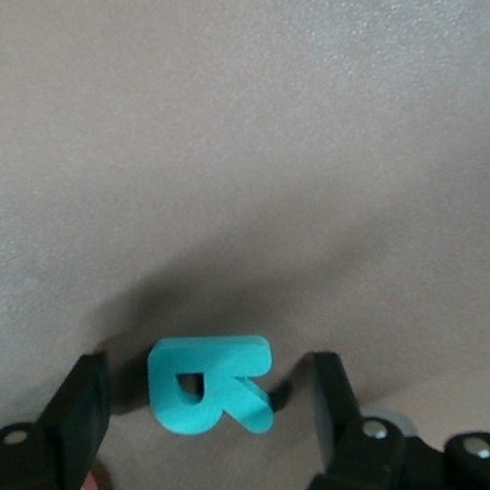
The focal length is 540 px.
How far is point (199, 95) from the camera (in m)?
0.149
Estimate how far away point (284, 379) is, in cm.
15.5
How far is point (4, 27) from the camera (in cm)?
14.9
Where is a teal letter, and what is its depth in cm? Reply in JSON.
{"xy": [224, 362], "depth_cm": 14.9}
